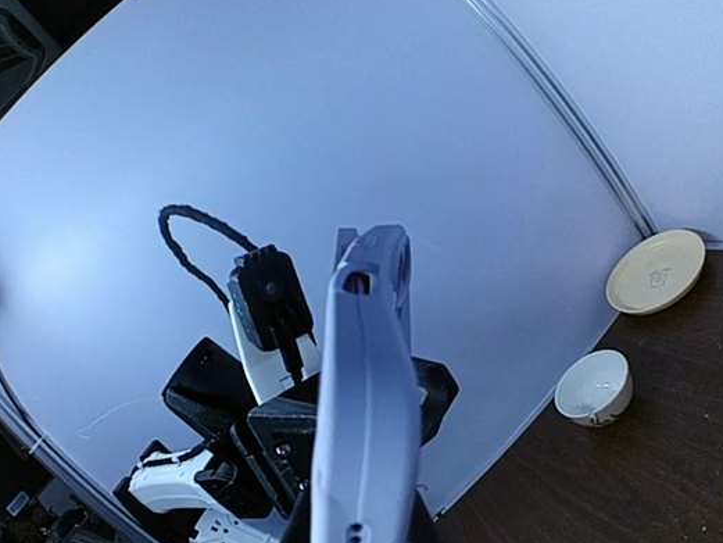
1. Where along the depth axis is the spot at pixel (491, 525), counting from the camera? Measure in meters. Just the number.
0.590
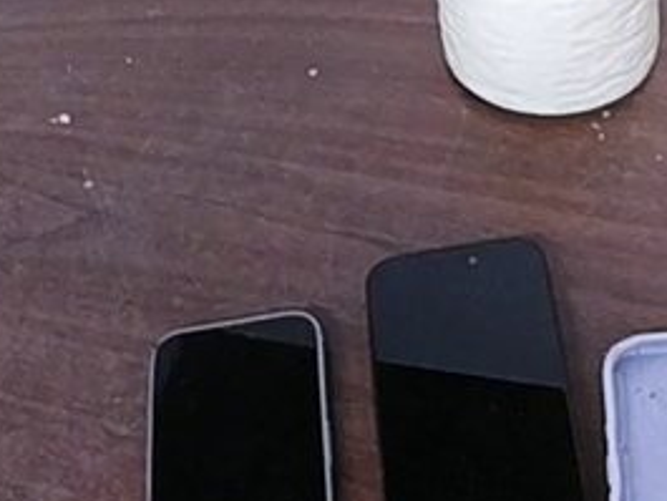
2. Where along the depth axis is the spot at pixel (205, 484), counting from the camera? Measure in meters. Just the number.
0.306
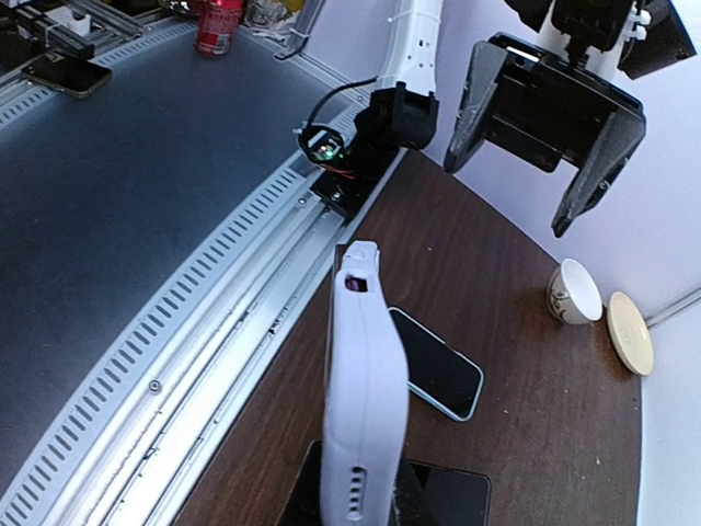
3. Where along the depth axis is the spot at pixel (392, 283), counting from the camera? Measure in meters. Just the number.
0.454
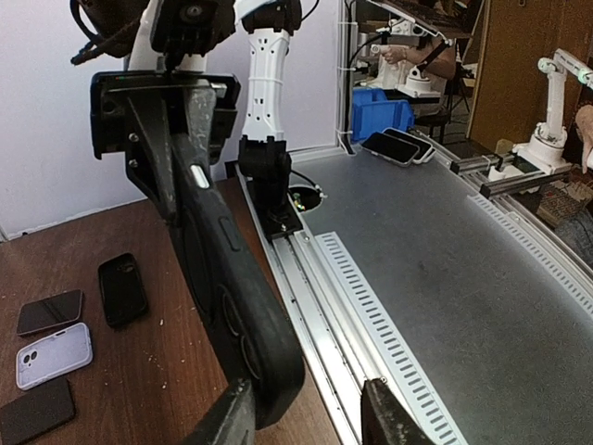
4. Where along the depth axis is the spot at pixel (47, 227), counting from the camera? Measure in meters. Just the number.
0.599
